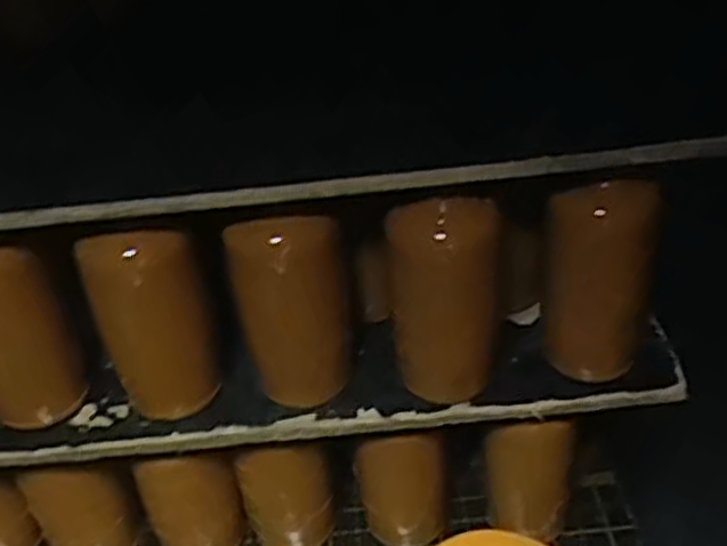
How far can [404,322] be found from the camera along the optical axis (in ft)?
2.083

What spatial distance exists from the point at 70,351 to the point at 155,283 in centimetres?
11.0

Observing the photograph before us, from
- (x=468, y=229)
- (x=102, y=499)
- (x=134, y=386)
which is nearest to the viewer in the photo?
(x=468, y=229)

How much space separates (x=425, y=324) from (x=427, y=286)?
0.122 feet

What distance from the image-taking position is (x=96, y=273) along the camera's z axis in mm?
598

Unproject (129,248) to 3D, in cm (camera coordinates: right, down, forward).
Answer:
(-16.1, -1.7, 58.9)

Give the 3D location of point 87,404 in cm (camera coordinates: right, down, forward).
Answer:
(-21.8, 10.4, 67.9)

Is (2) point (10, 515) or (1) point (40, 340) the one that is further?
(2) point (10, 515)

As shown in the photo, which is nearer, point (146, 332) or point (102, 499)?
point (146, 332)

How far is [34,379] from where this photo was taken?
0.661 metres

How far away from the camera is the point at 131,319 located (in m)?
0.625

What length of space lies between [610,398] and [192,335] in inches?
12.64

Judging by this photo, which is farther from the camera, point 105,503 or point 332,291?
point 105,503

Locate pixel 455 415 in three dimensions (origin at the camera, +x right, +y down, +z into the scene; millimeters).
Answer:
(71, 109, 648)

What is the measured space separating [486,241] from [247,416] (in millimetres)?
232

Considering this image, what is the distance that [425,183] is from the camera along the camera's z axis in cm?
55.2

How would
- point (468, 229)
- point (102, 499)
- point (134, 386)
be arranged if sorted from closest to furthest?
1. point (468, 229)
2. point (134, 386)
3. point (102, 499)

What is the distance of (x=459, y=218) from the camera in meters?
0.576

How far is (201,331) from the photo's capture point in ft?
2.095

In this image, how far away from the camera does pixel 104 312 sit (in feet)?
2.035

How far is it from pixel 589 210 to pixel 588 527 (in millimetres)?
348

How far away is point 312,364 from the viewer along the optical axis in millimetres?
680

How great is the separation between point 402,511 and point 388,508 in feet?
0.042
